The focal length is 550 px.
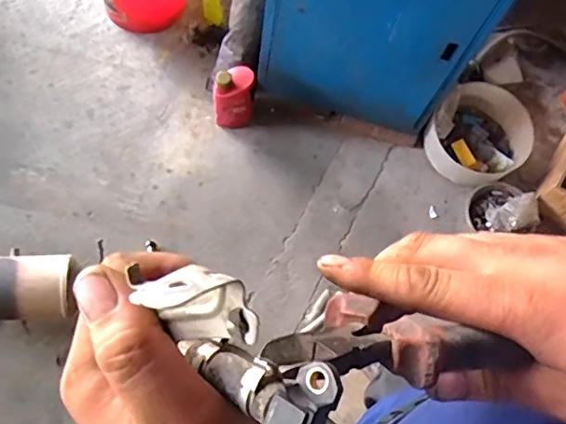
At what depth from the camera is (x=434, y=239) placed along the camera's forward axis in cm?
27.4

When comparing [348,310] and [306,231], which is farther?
[306,231]

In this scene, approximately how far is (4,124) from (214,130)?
1.952ft

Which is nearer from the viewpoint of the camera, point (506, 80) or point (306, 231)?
point (306, 231)

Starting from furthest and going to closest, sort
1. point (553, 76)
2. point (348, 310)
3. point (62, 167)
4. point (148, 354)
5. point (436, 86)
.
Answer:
point (553, 76) → point (62, 167) → point (436, 86) → point (348, 310) → point (148, 354)

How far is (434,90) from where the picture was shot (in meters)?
1.376

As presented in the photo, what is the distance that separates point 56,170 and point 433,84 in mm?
1025

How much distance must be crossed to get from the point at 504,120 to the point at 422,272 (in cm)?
143.9

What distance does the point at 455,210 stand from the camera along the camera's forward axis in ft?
4.833

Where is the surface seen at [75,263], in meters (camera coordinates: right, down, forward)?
(-0.465, 0.115, 1.222)

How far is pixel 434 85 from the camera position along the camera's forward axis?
4.458ft

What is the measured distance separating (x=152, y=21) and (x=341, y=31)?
0.698 m

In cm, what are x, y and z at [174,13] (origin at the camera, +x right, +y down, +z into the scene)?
(-33.5, -61.6, 169.6)

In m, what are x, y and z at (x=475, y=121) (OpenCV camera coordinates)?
(0.538, -0.253, 1.532)

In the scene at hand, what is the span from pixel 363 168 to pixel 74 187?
79.2 centimetres

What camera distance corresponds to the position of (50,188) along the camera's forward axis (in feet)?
4.847

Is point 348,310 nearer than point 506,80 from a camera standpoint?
Yes

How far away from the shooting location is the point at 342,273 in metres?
0.263

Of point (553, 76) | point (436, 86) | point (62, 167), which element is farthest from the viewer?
point (553, 76)

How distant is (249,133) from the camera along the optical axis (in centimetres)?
153.3

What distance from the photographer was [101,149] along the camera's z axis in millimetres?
1529

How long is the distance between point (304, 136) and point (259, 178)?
202mm

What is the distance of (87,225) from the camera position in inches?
56.86
